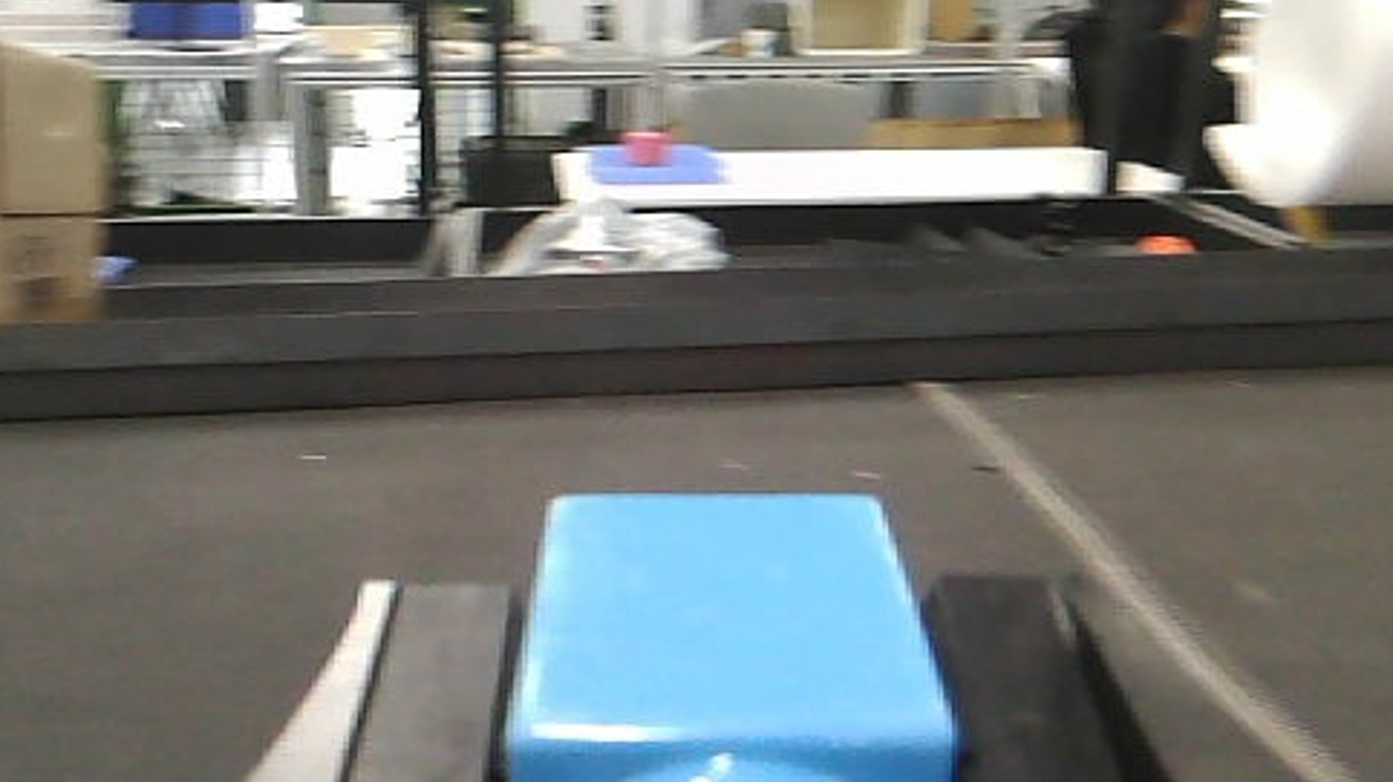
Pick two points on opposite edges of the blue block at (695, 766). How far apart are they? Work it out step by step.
True size ~ 2.7 cm
Edges: (511, 766), (953, 766)
Size in the image = 953 - 511 = 442 px
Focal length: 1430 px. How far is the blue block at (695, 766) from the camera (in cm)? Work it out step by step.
Distance = focal length * true size / size in the image = 1430 * 2.7 / 442 = 8.7 cm
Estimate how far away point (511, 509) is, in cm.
92.1
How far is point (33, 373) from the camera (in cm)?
107.0
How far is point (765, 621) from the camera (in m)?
0.098
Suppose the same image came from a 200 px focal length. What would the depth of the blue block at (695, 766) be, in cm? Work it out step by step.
Distance = focal length * true size / size in the image = 200 * 2.7 / 442 = 1.2 cm
